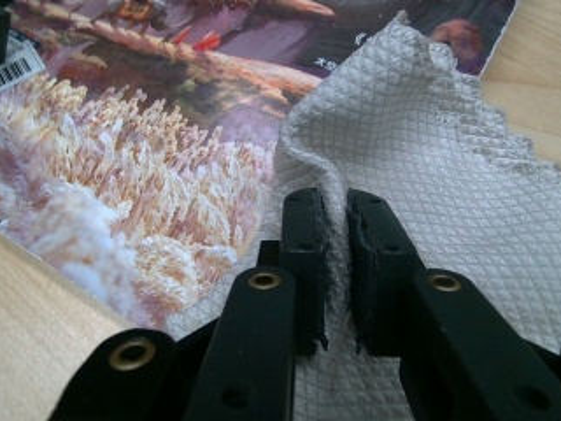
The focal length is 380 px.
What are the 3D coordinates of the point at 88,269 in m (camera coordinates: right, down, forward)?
(-0.061, 0.019, 0.125)

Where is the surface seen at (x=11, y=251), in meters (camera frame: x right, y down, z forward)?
(-0.089, 0.014, 0.129)

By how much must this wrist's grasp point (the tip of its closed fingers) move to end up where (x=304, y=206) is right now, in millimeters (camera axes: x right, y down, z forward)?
(-9, -7, -22)

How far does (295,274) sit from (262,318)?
0.054 ft

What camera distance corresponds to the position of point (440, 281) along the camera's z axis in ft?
0.220

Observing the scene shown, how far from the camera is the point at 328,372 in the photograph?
8.6 centimetres

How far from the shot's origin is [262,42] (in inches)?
5.81

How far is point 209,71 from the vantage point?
14.8 cm

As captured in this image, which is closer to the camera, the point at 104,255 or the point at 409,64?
the point at 409,64

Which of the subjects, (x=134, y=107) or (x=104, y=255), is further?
(x=134, y=107)

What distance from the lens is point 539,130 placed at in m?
0.131

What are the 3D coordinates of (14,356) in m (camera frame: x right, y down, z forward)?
(-0.079, 0.043, 0.116)

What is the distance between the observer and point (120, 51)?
6.07 inches

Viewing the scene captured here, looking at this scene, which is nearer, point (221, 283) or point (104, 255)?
point (221, 283)

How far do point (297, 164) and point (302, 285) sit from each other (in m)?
0.039

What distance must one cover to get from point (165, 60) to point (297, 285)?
116 mm

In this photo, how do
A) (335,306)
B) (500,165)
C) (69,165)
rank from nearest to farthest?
1. (335,306)
2. (500,165)
3. (69,165)

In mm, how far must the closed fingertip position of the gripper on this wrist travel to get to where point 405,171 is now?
28

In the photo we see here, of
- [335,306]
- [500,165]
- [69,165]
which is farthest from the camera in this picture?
[69,165]

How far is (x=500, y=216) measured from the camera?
100 millimetres

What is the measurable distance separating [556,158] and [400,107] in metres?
0.067

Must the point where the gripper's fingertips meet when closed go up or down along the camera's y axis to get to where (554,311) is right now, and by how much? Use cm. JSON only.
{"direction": "down", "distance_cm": 1.8}

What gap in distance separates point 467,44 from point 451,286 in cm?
11.7

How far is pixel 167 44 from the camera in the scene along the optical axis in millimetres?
153

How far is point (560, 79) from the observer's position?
138 mm

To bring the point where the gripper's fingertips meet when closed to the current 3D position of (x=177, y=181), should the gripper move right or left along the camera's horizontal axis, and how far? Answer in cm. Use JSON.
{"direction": "left", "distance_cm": 5.0}
